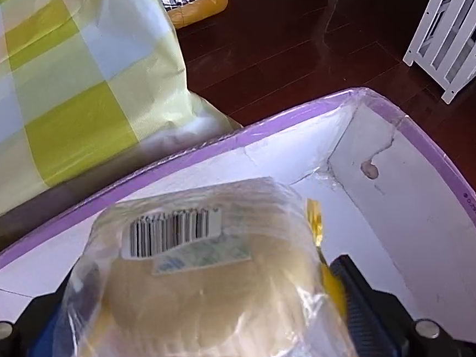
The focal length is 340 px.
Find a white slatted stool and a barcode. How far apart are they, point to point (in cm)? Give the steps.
White slatted stool: pixel (464, 28), depth ≈ 69.1 cm
Barcode: pixel (156, 233), depth ≈ 8.9 cm
Offset in the image plane ≈ 82.9 cm
Depth offset = 69.1 - 8.9 = 60.2 cm
Straight-line distance = √(offset in the image plane² + depth offset²) = √(82.9² + 60.2²) = 102.5 cm
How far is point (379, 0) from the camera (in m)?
1.152
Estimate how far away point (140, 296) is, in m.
0.077
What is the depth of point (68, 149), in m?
0.168
